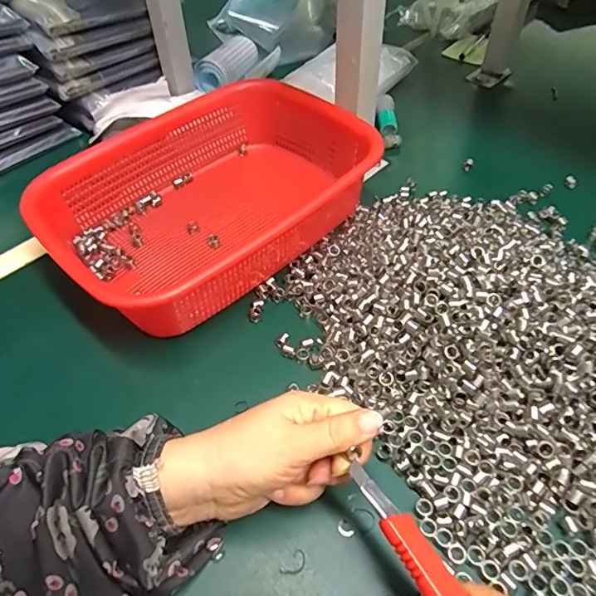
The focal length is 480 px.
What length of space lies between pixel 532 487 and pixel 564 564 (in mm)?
43

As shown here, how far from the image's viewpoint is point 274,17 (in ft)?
2.49

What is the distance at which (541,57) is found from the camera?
0.72 meters

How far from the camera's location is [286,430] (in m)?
0.26

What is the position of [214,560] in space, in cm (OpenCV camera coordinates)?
(-4.9, 15.4, 28.2)

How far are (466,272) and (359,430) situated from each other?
6.96 inches

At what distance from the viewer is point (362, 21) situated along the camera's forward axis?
1.332 feet

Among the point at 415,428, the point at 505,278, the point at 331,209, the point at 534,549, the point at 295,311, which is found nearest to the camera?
the point at 534,549

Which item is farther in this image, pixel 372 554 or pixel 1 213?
pixel 1 213

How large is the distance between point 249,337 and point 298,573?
175 mm

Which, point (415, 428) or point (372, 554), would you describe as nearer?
point (372, 554)

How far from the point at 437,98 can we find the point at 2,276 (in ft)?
1.97

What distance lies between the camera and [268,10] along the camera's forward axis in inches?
29.90

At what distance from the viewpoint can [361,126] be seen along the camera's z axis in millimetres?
436

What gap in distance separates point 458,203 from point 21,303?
42.1 centimetres

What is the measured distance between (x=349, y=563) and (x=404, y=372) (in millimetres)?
129

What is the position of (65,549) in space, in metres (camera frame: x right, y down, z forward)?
(-0.117, 0.126, 0.242)

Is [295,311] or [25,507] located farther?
[295,311]

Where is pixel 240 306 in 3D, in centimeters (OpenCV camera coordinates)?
(-4.9, 0.7, 40.7)

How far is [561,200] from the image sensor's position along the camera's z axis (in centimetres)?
50.0

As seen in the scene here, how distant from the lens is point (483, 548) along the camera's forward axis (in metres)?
0.28

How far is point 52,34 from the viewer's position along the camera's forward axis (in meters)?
0.53

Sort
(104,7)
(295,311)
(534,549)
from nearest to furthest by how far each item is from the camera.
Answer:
(534,549)
(295,311)
(104,7)
